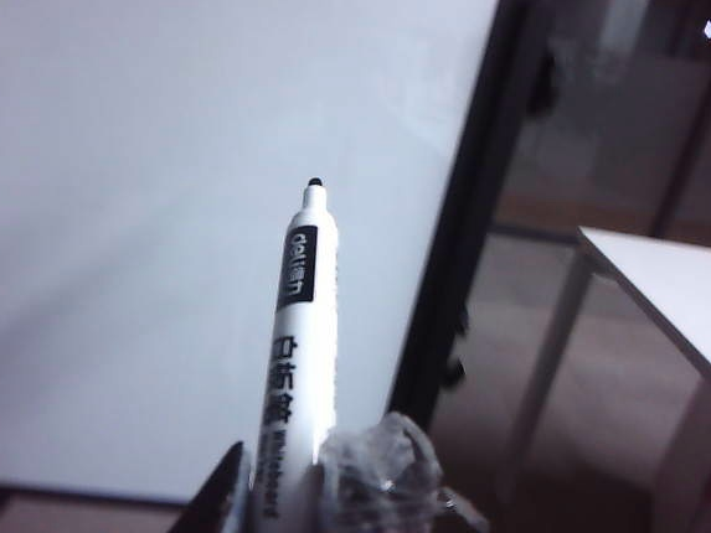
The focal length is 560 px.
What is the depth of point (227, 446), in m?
0.489
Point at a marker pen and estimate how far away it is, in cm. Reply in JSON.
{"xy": [297, 415], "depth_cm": 10.2}
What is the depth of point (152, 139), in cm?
38.6
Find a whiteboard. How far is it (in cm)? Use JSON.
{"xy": [148, 93], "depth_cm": 37.5}
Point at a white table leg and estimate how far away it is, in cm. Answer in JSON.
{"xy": [576, 285], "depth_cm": 121.8}
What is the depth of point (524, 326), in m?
2.252
